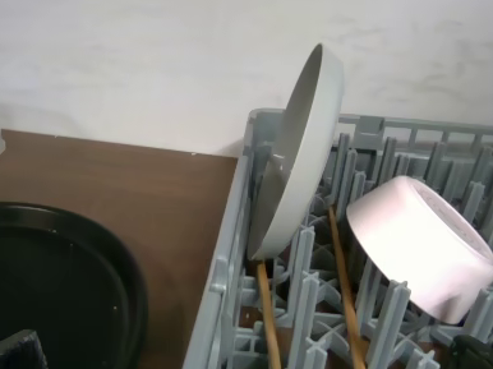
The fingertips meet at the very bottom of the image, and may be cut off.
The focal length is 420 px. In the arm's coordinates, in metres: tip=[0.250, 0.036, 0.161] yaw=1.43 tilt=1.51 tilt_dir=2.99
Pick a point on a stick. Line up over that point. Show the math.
Stick: pixel (277, 363)
Where the gripper would land: below the picture
Offset right in the picture ≈ 0.031 m
Offset up in the picture ≈ 0.122 m
Picture right, in the arm's axes = (cos(yaw), sin(yaw)) = (cos(1.43), sin(1.43)) = (0.140, 0.990)
Picture up, in the arm's axes = (-sin(yaw), cos(yaw)) = (-0.990, 0.140)
Move = offset right × picture right + offset up × picture up = 0.031 × (0.140, 0.990) + 0.122 × (-0.990, 0.140) = (-0.116, 0.048) m
Goal = tip + move = (0.250, 0.036) + (-0.116, 0.048) = (0.134, 0.084) m
Length of the move = √((-0.116)² + 0.048²) = 0.126 m
Lined up before moving (within 0.02 m)? 0.126 ≥ 0.02, so no
